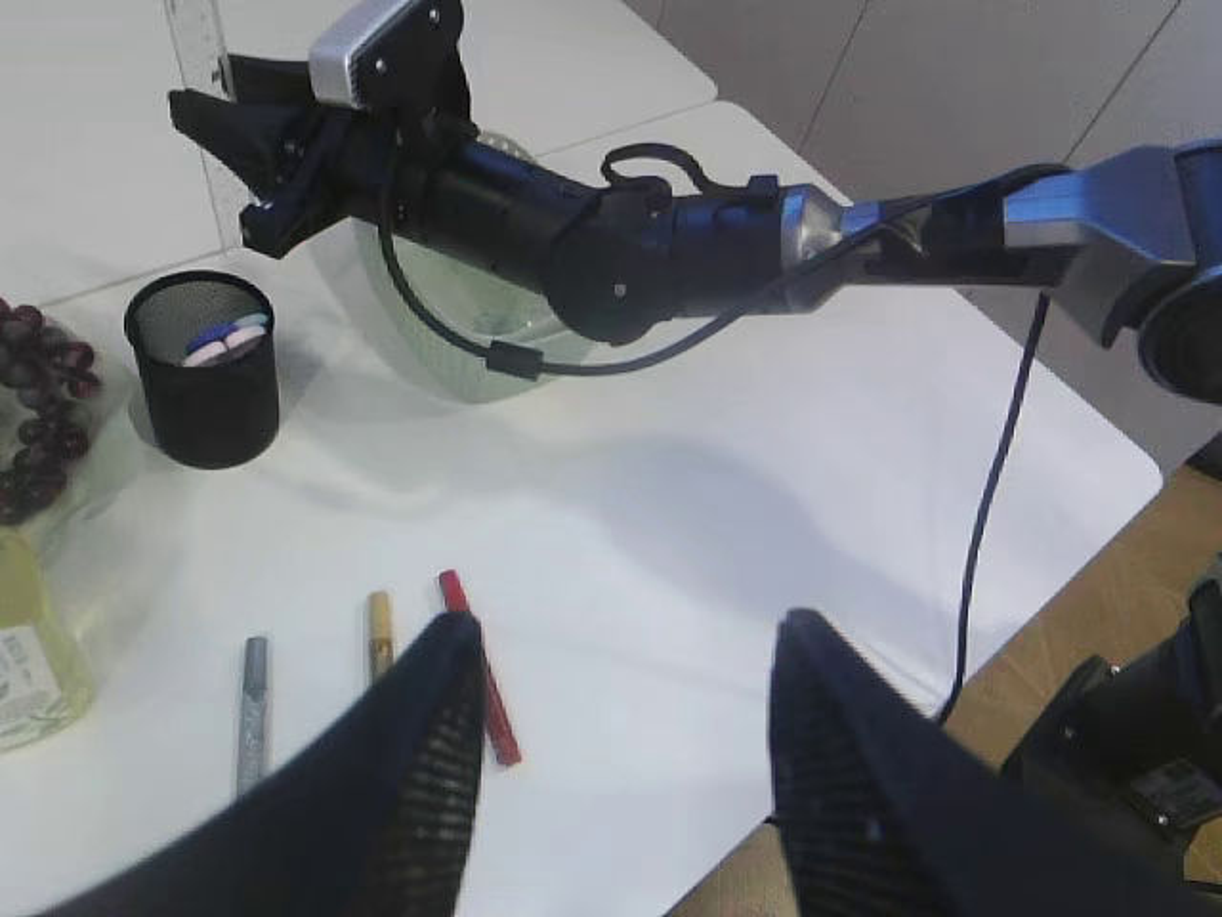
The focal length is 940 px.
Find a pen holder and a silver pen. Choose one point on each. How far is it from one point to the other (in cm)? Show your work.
Pen holder: at (214, 411), depth ≈ 58.2 cm
Silver pen: at (252, 721), depth ≈ 53.1 cm
Offset in the image plane ≈ 18.0 cm
Depth offset = 58.2 − 53.1 = 5.1 cm
Total distance = √(offset in the image plane² + depth offset²) = √(18.0² + 5.1²) = 18.7 cm
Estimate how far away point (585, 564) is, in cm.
64.8
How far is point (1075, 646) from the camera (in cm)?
173.7
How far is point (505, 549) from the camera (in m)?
0.641
